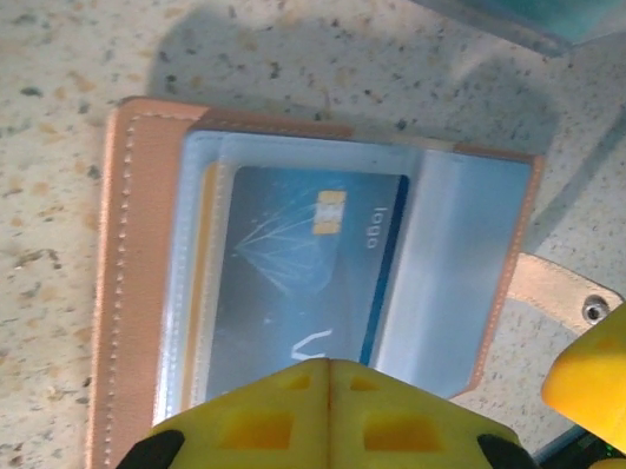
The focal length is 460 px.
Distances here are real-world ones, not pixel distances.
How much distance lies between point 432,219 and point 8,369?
11.0 centimetres

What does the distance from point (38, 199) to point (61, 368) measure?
0.119 feet

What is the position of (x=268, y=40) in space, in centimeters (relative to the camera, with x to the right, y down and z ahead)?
(-1.0, -4.3, 10.0)

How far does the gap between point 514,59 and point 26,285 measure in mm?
159

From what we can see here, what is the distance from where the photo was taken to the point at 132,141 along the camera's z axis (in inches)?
3.32

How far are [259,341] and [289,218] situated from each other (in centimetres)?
3.1

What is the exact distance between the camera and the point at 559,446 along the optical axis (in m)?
0.337

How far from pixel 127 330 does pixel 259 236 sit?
34 millimetres

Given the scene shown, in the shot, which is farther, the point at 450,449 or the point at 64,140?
the point at 64,140

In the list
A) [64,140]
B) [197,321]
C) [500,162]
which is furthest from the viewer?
[500,162]

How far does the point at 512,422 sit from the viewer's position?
0.264 metres

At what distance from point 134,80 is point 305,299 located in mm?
63

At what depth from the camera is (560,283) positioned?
0.188m

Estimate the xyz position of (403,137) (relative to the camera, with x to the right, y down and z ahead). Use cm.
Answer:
(2.7, -2.8, 13.3)

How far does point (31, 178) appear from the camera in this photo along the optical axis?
8.2 centimetres

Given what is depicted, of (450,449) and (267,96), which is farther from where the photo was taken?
(267,96)

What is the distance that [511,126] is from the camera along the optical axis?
0.549ft

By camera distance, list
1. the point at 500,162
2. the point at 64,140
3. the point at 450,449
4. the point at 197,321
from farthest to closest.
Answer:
the point at 500,162
the point at 197,321
the point at 64,140
the point at 450,449

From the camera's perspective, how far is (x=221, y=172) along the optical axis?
0.304 ft

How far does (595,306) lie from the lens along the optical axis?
17.4 centimetres

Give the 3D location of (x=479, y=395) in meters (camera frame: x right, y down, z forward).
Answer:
(0.081, 0.078, 0.224)

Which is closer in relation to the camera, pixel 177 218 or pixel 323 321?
pixel 177 218

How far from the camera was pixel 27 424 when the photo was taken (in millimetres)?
96
